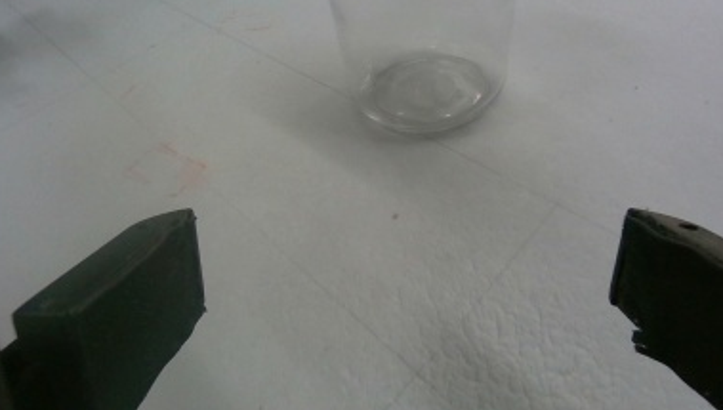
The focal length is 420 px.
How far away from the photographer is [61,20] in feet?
1.219

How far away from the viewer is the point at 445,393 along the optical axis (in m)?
0.138

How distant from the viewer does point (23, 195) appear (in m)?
0.234

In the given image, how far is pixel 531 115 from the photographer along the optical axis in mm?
211

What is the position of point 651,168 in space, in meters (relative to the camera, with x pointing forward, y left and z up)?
(0.179, -0.128, 0.016)

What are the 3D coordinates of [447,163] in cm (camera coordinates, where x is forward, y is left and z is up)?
(20.0, -4.2, 2.0)

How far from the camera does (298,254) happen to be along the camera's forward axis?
0.181 m

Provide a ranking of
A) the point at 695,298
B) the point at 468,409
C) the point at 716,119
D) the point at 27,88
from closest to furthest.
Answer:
1. the point at 695,298
2. the point at 468,409
3. the point at 716,119
4. the point at 27,88

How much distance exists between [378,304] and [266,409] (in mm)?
54

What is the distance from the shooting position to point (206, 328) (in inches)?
6.58

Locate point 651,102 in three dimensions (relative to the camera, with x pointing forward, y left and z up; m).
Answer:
(0.203, -0.145, 0.052)

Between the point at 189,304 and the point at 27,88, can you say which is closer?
the point at 189,304

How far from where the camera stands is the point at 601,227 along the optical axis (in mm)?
166

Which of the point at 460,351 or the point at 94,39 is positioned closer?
the point at 460,351

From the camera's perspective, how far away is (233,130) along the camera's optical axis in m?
0.242

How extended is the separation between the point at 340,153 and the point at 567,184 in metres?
0.109

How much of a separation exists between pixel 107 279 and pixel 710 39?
0.301 m

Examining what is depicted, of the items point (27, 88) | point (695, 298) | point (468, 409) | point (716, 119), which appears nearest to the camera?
point (695, 298)

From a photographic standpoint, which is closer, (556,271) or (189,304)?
(189,304)

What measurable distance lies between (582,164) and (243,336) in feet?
0.538

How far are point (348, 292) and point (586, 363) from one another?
0.087 m

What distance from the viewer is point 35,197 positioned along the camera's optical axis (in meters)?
0.232

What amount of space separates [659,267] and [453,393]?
0.084 meters
